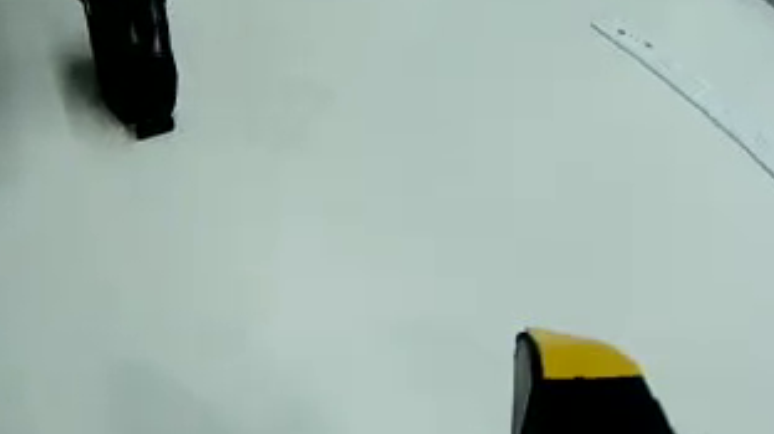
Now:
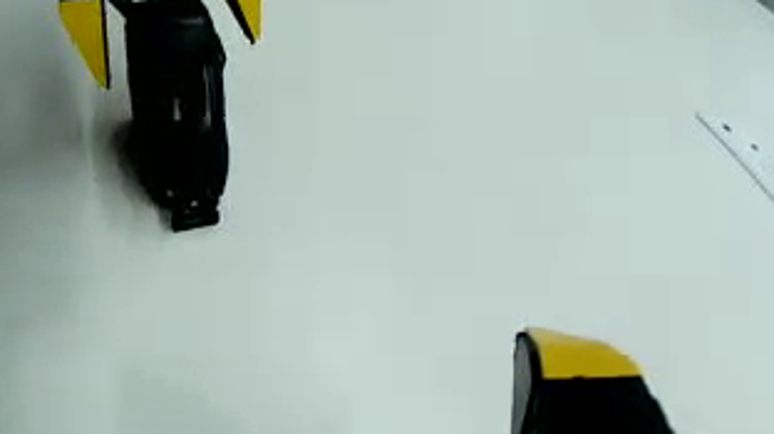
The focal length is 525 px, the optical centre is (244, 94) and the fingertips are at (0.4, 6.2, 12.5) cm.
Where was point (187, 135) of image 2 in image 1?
[143, 59]
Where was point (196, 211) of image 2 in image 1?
[154, 124]
